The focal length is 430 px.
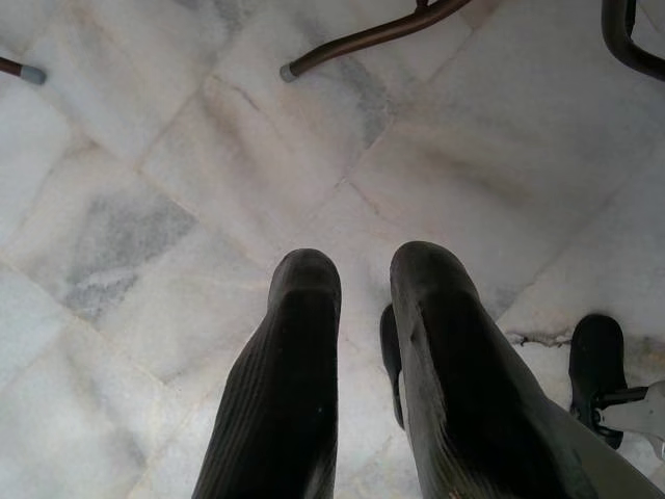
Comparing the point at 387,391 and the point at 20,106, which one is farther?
the point at 20,106

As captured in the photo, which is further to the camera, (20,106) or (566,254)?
(20,106)

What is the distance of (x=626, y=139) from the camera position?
649 millimetres

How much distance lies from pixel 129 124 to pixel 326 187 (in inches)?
13.78

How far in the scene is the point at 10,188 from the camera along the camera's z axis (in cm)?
71.4

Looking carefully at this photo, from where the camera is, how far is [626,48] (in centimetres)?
56.5

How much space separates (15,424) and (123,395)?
0.645 feet

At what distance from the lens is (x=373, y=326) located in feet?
2.158

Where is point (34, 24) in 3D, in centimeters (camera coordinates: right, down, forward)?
(-51.8, -38.7, 72.5)

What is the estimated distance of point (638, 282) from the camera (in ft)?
2.085

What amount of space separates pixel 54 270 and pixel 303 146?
468 millimetres

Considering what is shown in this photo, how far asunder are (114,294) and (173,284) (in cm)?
10.2

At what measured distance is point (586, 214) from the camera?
25.54 inches

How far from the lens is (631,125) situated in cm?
64.8

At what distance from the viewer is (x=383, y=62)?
679 mm

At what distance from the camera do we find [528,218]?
25.79 inches

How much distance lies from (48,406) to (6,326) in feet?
0.502

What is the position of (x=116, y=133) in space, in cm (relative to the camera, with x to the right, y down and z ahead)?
(-36.6, -19.3, 70.4)

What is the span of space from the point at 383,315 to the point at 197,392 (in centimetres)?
32.4

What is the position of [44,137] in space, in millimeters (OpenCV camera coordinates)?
(-502, -191, 722)
